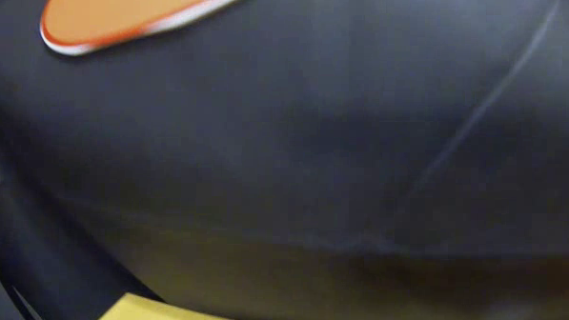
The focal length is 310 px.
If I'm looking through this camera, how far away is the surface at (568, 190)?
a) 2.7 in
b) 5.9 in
b
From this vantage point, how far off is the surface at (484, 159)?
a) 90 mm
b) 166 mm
b
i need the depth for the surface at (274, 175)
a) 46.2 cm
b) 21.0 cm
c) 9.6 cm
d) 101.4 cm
b
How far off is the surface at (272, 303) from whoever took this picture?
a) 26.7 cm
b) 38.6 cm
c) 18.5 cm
a
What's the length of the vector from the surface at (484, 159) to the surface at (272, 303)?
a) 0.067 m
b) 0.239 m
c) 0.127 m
b
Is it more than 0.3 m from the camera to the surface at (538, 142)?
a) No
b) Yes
a
